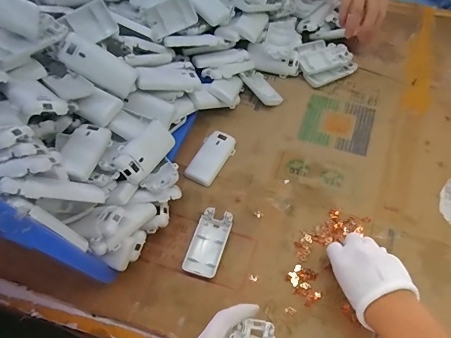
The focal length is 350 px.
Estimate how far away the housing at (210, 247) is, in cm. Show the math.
Opposite edges: (214, 208), (191, 274)
Real size ≈ 9.9 cm
Size in the image = √((214 − 191)² + (274 − 208)²) = 70 px
Depth = focal length × real size ÷ size in the image = 350 × 9.9 ÷ 70 = 49.5 cm
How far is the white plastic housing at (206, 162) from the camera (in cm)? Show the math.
Opposite edges: (227, 134), (195, 181)
Real size ≈ 9.0 cm
Size in the image = √((227 − 195)² + (181 − 134)²) = 57 px
Depth = focal length × real size ÷ size in the image = 350 × 9.0 ÷ 57 = 55.3 cm
